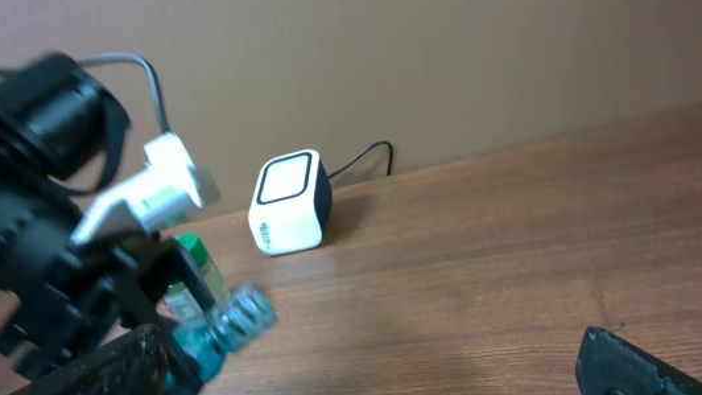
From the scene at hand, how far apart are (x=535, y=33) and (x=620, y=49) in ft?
0.35

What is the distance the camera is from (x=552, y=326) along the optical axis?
30.8 centimetres

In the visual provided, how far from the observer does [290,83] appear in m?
0.61

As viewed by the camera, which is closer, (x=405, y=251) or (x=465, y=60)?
(x=405, y=251)

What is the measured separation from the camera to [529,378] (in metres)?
0.28

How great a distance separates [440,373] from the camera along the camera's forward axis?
308 mm

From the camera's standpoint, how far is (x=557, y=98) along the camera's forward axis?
551 mm

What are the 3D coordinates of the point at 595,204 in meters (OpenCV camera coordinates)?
(0.244, 0.007, 0.414)

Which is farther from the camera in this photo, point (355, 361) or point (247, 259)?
point (247, 259)

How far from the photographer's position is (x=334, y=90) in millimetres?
607

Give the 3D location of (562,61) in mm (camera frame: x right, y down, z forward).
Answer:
(271, -174, 528)

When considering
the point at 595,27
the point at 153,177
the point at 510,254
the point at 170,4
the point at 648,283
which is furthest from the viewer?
the point at 170,4

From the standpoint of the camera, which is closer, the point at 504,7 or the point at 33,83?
the point at 33,83

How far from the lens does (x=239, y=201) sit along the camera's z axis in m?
0.73

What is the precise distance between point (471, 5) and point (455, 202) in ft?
0.80

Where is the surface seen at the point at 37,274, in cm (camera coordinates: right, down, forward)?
(-15.4, 3.8, 21.7)

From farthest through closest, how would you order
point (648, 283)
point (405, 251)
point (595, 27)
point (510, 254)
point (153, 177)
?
point (595, 27) → point (405, 251) → point (510, 254) → point (648, 283) → point (153, 177)

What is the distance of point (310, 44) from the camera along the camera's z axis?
58.1 cm

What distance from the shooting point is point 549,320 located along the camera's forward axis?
0.31 meters

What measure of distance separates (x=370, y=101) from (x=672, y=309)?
0.43 metres

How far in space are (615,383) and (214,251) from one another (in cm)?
59.3

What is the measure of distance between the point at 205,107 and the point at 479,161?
41.5 cm

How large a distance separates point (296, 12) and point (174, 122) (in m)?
0.27
